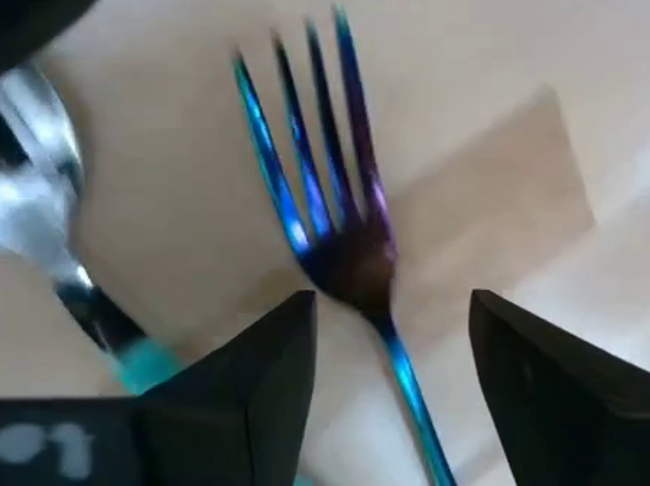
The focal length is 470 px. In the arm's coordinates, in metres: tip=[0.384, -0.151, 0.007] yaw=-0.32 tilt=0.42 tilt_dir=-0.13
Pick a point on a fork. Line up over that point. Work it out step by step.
Fork: pixel (344, 253)
Spot straight below the gripper: (376, 293)
Gap right in the picture ~ -0.009 m
Gap up in the picture ~ 0.012 m
Picture right, in the arm's axes = (cos(yaw), sin(yaw)) = (cos(-0.32), sin(-0.32)) = (0.949, -0.315)
Picture up, in the arm's axes = (-sin(yaw), cos(yaw)) = (0.315, 0.949)
Move = gap right * picture right + gap up * picture up = -0.009 * (0.949, -0.315) + 0.012 * (0.315, 0.949) = (-0.005, 0.014) m
Target = tip + move = (0.384, -0.151) + (-0.005, 0.014) = (0.379, -0.137) m
Length of the move = sqrt((-0.005)**2 + 0.014**2) = 0.015 m
Already lined up (within 0.02 m)? 0.015 < 0.02, so yes
